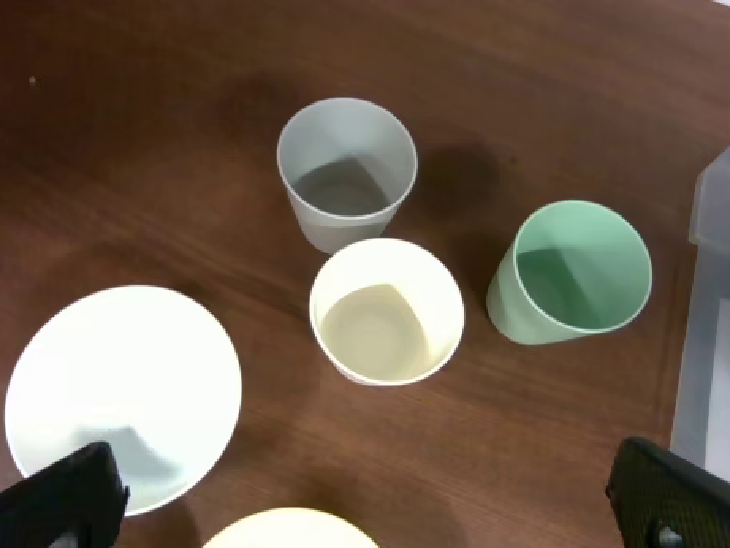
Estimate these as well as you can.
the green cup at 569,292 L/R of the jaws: Right.
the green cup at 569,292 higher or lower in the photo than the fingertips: Higher.
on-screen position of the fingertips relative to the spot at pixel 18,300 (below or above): Below.
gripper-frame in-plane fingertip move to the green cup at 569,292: 13.4 cm right, then 8.4 cm down.
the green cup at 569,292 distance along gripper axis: 24.0 cm.
